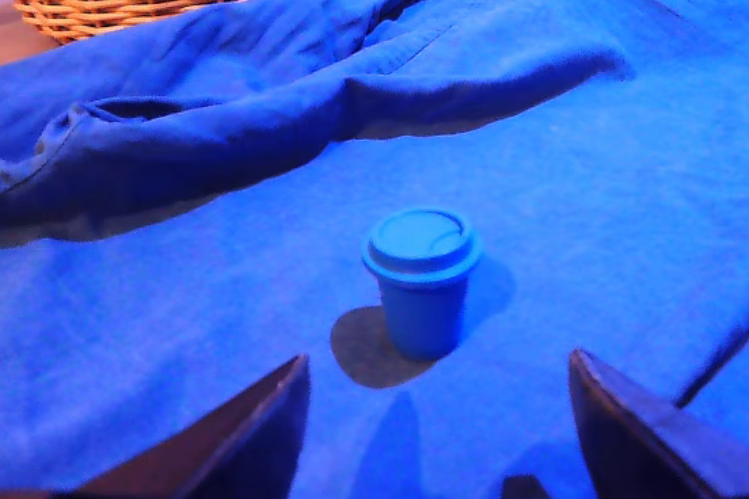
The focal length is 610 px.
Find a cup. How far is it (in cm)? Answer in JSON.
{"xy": [422, 251], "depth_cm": 17.5}
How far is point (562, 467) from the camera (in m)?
0.155
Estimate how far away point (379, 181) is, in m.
0.281
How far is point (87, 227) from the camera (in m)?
0.238
